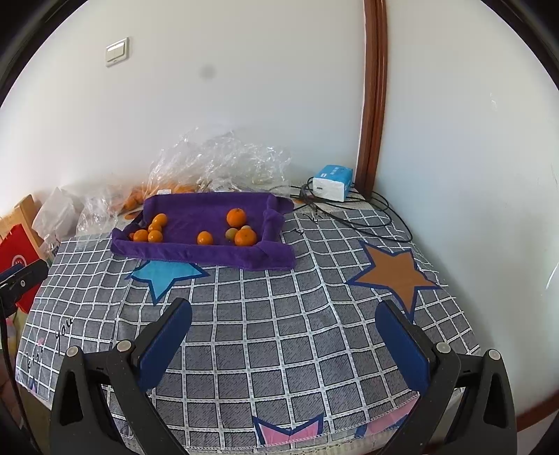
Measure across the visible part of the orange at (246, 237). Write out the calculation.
True size: about 4.1 cm
Opposite edges: (234, 237), (256, 237)
Size in the image = 256 - 234 = 22 px
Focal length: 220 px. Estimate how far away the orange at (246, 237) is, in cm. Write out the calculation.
Depth = focal length * true size / size in the image = 220 * 4.1 / 22 = 41.0 cm
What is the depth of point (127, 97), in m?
0.42
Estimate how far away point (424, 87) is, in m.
0.34
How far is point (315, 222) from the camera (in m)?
0.48
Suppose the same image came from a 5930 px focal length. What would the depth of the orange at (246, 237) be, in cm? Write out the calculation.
Depth = focal length * true size / size in the image = 5930 * 4.1 / 22 = 1105.1 cm
